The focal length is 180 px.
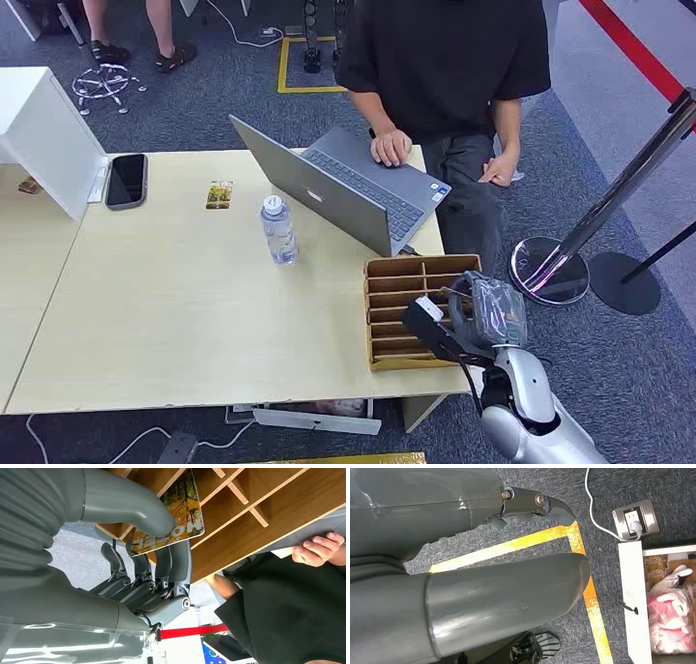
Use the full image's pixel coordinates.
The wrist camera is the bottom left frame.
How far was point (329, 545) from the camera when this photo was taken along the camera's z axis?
400 millimetres

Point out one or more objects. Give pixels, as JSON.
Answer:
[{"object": "card", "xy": [179, 513]}, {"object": "wooden organizer", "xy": [261, 492]}]
